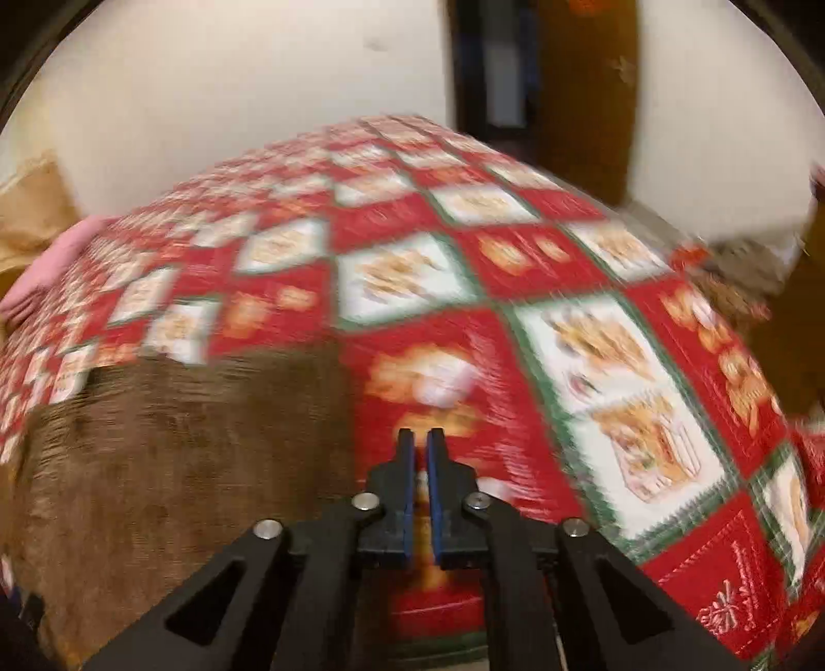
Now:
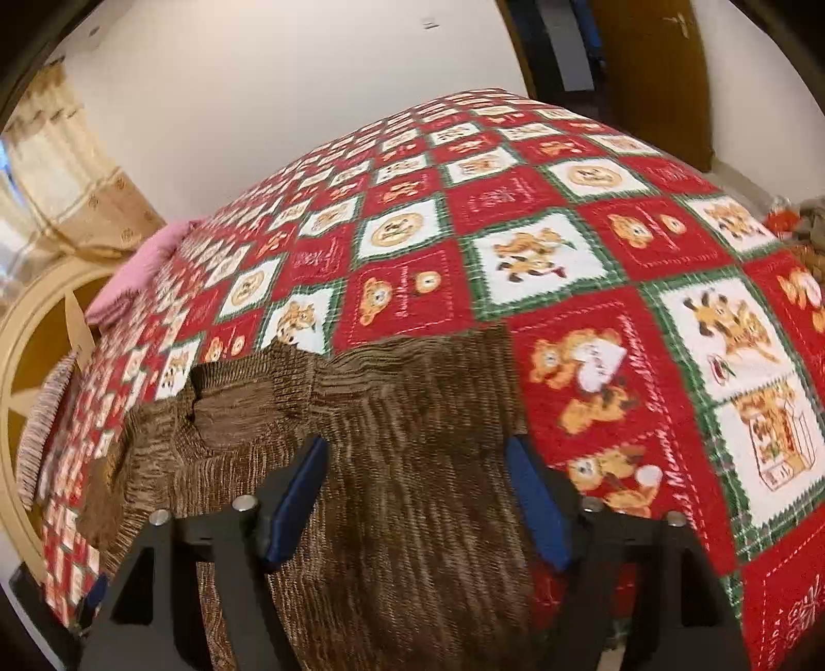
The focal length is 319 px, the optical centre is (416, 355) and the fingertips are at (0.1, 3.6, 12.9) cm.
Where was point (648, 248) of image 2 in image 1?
[516, 270]
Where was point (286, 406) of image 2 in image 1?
[150, 413]
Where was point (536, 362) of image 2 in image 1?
[374, 375]
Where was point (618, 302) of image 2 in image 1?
[471, 320]
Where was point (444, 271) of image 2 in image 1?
[311, 287]
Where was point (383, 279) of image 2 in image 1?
[256, 293]
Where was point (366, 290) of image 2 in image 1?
[239, 302]
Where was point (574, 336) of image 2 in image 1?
[419, 351]
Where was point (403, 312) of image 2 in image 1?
[267, 324]
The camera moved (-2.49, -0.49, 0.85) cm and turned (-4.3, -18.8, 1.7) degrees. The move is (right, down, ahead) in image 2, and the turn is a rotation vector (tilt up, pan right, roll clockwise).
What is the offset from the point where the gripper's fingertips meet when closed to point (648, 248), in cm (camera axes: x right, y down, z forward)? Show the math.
Match in image 1: (516, 270)
Lens distortion: too large to triangulate
Estimated depth ≈ 15.8 cm
Right of the camera ≈ 15.1 cm
Down from the camera ≈ -7.0 cm
Offset = (right, down, depth) - fingertips = (15.1, -7.0, 15.8) - (0.1, 3.6, 12.9) = (15.0, -10.6, 2.9) cm
Would closing now pinch that exact spot? no
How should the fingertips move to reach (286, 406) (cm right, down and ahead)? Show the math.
Match in image 1: (150, 413)
Lens distortion: too large to triangulate
Estimated depth ≈ 18.0 cm
Right of the camera ≈ -7.8 cm
Down from the camera ≈ 3.1 cm
Offset = (right, down, depth) - fingertips = (-7.8, 3.1, 18.0) - (0.1, 3.6, 12.9) = (-7.9, -0.5, 5.1) cm
Would closing now pinch that exact spot? no
